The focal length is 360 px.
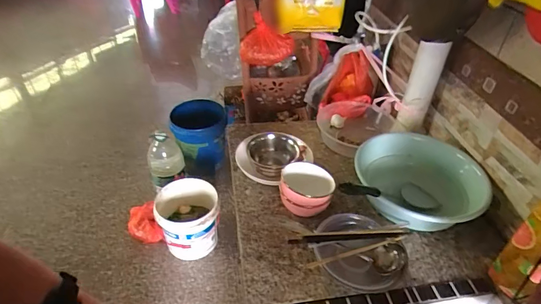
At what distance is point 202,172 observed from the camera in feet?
6.166

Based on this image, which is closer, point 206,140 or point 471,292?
point 471,292

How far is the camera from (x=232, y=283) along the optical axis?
1.512 m

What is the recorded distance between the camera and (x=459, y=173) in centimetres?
89.4

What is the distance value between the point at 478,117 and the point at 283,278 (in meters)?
0.603

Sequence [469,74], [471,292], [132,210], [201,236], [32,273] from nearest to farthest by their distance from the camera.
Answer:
[32,273], [471,292], [469,74], [201,236], [132,210]

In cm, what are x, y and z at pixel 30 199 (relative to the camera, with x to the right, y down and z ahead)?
(-122.1, 24.4, 183.7)

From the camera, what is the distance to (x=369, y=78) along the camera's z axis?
1301mm

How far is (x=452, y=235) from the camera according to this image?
2.713 feet

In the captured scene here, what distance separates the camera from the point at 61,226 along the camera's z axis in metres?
1.730

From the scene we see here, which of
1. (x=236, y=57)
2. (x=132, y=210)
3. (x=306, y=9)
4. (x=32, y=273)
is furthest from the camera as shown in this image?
(x=132, y=210)

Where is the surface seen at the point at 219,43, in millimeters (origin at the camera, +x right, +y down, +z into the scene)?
(-196, -415, 1380)

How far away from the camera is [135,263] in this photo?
1567 mm

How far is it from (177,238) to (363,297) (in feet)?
3.135

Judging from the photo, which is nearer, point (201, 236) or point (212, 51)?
point (212, 51)

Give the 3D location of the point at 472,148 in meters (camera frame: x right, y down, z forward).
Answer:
(0.509, -0.009, 0.912)

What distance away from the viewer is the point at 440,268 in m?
0.764

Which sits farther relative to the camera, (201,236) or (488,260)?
(201,236)

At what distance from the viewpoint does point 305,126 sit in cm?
116.4

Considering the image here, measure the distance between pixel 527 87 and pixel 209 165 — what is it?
1412mm

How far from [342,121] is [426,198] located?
0.346 meters

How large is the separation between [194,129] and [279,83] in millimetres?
575

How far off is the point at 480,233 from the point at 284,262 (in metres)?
0.468
